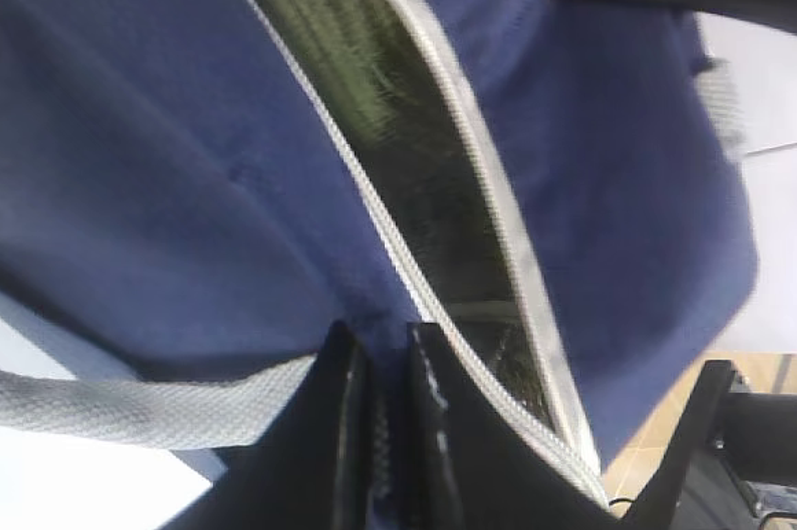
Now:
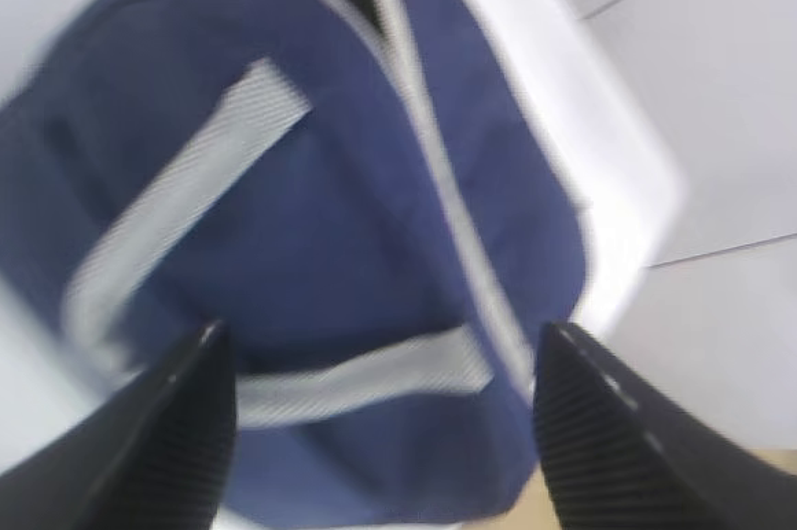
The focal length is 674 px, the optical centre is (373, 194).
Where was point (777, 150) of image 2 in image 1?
out of view
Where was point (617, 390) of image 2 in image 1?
on the gripper
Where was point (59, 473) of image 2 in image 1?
on the gripper
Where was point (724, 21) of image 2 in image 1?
out of view
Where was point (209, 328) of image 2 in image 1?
on the gripper
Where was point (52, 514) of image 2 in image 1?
on the gripper
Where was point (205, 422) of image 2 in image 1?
on the gripper
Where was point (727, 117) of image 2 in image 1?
out of view
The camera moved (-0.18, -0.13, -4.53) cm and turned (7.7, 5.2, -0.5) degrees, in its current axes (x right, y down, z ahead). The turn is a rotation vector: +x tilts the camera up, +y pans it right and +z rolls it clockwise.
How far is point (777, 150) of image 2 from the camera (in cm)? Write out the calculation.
Same point in image 1: out of view, so can't triangulate
Depth by eye ≈ 68.4 cm
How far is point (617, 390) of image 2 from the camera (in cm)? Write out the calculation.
Same point in image 1: it moves with the camera, so can't triangulate
Depth by eye ≈ 9.1 cm
